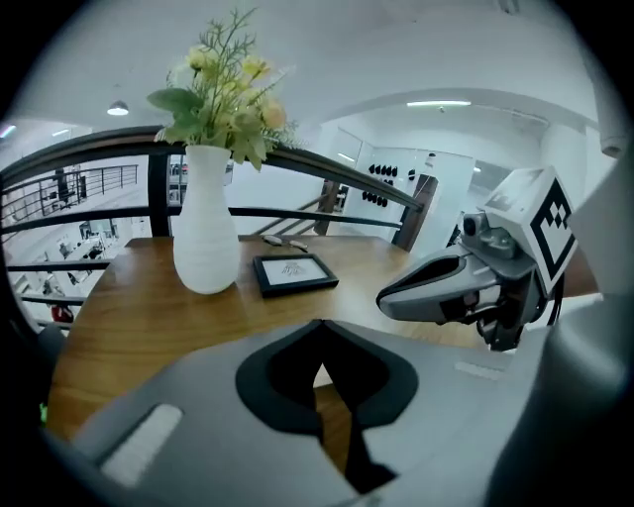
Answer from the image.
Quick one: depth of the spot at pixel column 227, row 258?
7.7 inches from the camera.
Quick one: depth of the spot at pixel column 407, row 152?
109.3 inches from the camera.
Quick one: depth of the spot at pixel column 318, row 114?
85.1 inches from the camera.
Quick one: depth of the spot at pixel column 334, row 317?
8.9 inches from the camera.
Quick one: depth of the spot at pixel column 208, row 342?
5.3 inches from the camera.
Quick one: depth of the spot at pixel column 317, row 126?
100.1 inches from the camera.
